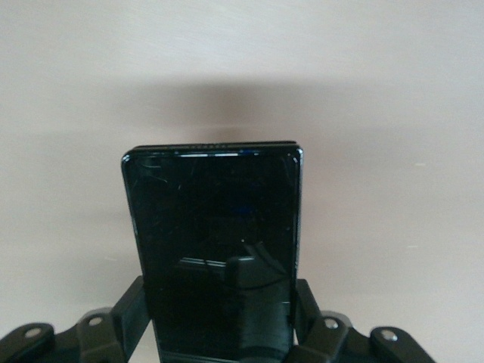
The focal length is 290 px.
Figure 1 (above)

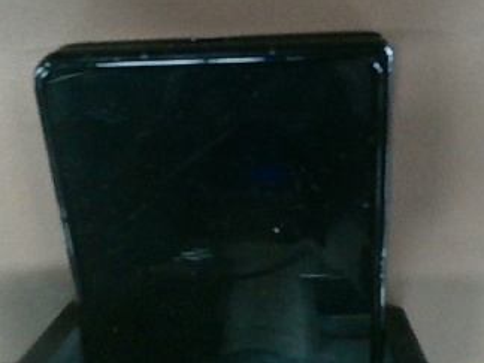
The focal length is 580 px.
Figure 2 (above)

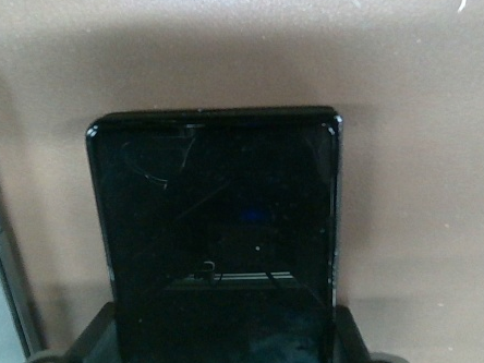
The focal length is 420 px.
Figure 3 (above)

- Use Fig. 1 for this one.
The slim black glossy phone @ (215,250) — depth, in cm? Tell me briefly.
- Estimated at 12.3 centimetres.
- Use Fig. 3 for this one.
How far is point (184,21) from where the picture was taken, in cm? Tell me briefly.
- The depth is 11.7 centimetres.
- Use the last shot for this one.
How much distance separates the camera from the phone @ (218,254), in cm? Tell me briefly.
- Looks like 12.6 centimetres.
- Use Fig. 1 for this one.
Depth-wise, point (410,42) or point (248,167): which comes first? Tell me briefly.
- point (248,167)
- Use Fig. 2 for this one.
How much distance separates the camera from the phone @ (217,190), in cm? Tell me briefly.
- About 12.0 centimetres.
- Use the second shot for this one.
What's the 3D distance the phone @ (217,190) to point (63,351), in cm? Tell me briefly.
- It's about 5.4 centimetres.
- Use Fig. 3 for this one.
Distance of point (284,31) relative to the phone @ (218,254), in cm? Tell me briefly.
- Close to 6.7 centimetres.
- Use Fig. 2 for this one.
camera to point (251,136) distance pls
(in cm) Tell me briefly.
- Depth: 11.4 centimetres.
